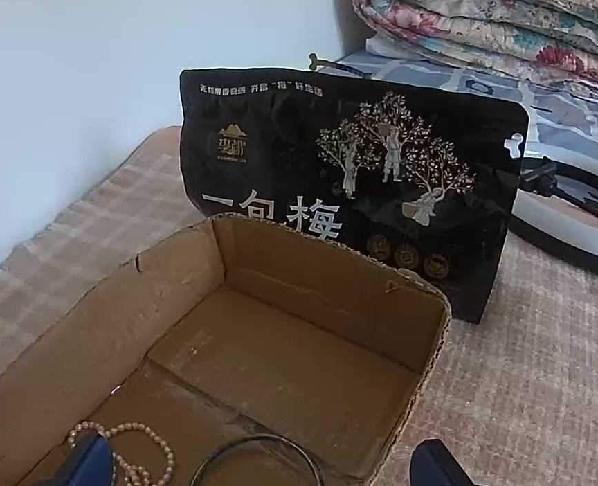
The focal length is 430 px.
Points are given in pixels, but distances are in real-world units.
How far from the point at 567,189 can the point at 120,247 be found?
47.8 centimetres

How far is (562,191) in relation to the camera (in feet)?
1.326

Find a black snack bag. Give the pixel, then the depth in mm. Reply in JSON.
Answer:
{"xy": [351, 187], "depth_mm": 267}

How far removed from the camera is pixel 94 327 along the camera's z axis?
0.219 m

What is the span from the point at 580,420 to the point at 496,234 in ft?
0.401

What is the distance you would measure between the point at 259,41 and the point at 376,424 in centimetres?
68.1

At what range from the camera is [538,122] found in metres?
0.625

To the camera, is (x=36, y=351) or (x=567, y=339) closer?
(x=36, y=351)

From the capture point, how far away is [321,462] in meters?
0.190

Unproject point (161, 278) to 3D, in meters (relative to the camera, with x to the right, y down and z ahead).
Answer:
(-0.085, 0.021, 0.256)

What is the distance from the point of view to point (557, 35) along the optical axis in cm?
74.6

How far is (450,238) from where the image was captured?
0.787ft

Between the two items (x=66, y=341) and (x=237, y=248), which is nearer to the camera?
(x=66, y=341)

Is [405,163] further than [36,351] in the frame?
Yes

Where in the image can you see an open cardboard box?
[428, 339]

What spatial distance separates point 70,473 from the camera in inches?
2.91

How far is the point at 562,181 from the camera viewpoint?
0.432 m

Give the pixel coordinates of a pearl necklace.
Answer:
[133,481]

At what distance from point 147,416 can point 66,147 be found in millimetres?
338

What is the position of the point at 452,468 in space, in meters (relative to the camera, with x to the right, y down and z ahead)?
(0.037, 0.050, 0.085)
